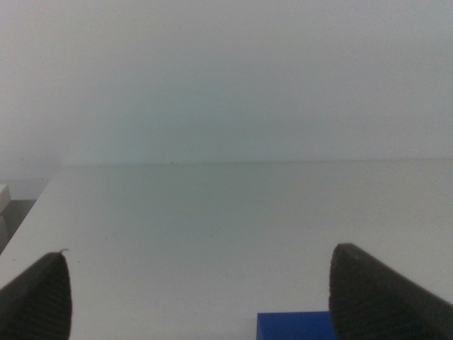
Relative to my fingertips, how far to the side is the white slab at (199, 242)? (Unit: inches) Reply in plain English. Relative to the jaws, the side-to-side position of the white slab at (199, 242) is 0.5 inches right.
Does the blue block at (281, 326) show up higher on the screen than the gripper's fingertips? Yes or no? No.
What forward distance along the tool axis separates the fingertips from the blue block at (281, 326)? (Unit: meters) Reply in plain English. Only counting the approach direction, the blue block at (281, 326) is forward of the fingertip plane by 0.138 meters.
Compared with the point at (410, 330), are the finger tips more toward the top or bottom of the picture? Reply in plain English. The finger tips are closer to the top edge than the point at (410, 330).
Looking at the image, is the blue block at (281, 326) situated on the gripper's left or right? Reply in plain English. Relative to the gripper, the blue block at (281, 326) is on the right.
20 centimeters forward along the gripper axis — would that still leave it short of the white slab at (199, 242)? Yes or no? yes
